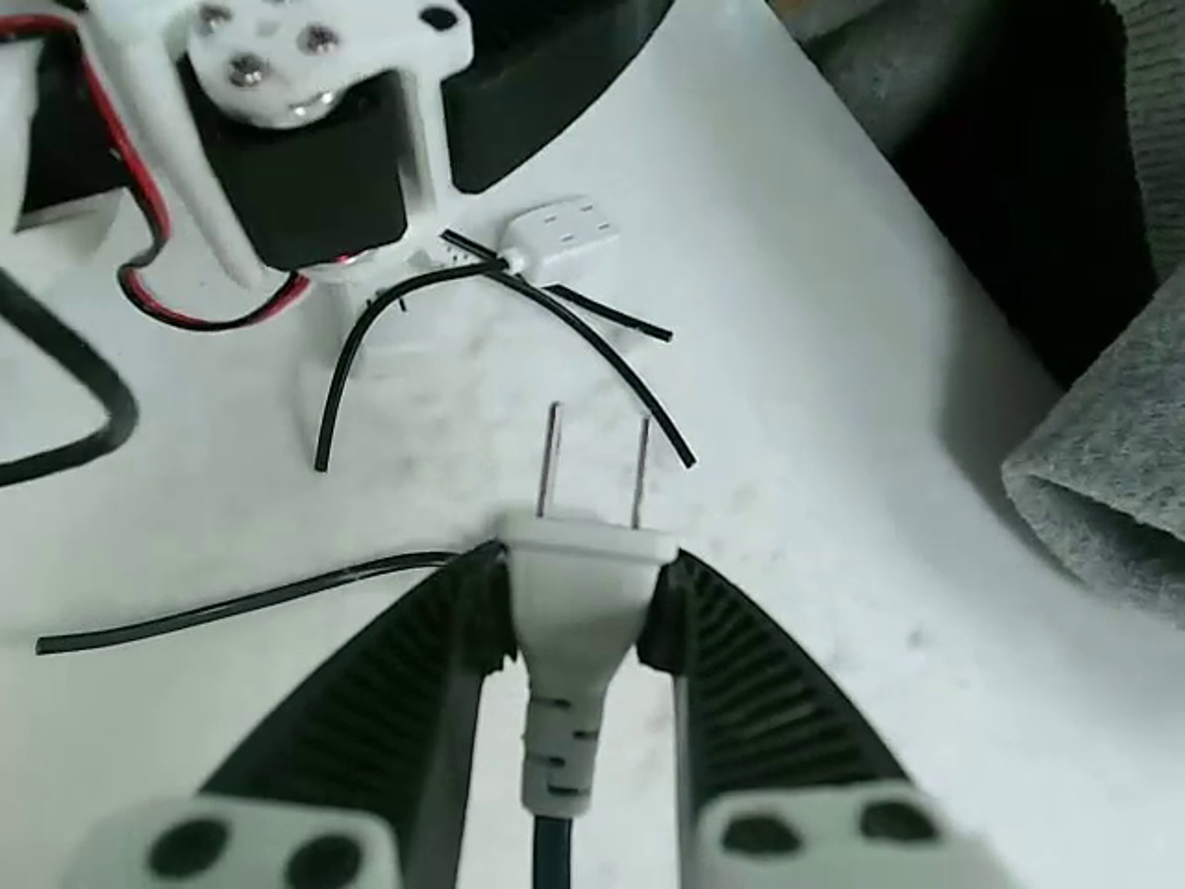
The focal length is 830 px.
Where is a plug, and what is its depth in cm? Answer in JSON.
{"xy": [558, 241], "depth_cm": 35.7}
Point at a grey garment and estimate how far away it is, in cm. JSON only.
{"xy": [1097, 480], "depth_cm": 33.1}
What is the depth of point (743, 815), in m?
0.078
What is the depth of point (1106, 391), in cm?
33.5
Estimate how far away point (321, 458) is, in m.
0.287
